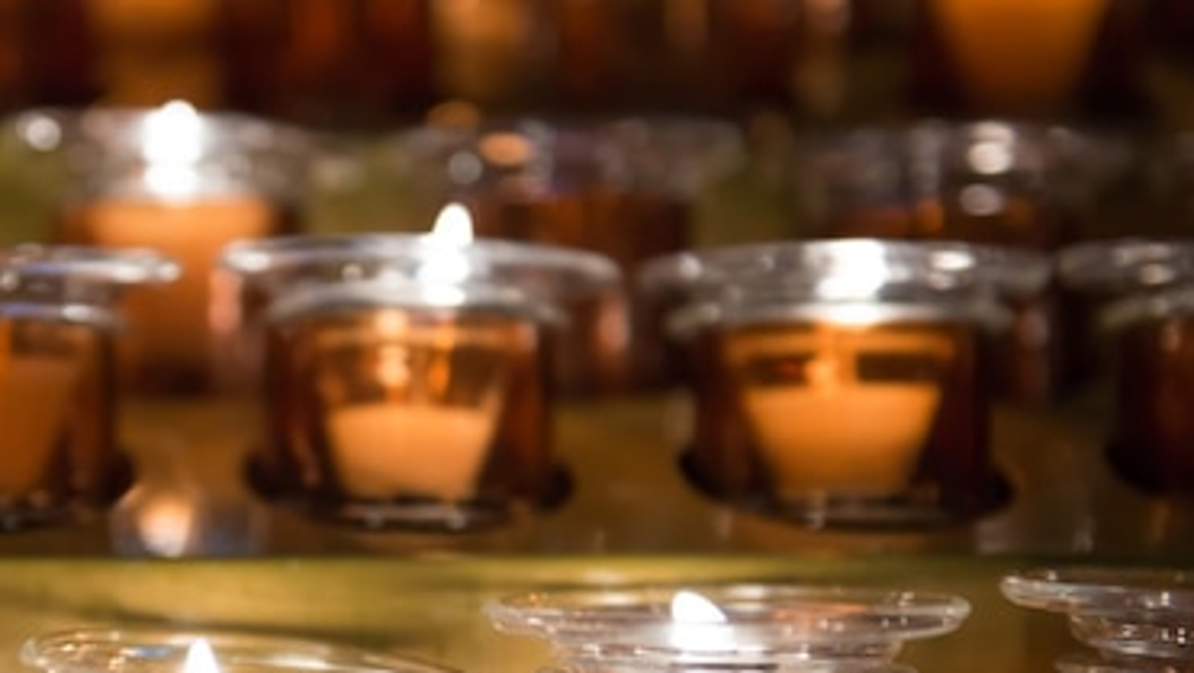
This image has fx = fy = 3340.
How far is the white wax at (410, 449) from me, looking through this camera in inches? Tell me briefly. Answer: Its depth is about 21.7 in.
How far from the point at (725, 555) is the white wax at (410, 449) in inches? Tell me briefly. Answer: Roughly 2.1 in.
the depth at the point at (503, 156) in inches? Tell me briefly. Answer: About 24.1 in.
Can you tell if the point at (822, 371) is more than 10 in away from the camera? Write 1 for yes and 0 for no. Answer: 1
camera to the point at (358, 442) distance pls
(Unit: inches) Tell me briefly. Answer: Maybe 21.8 in.
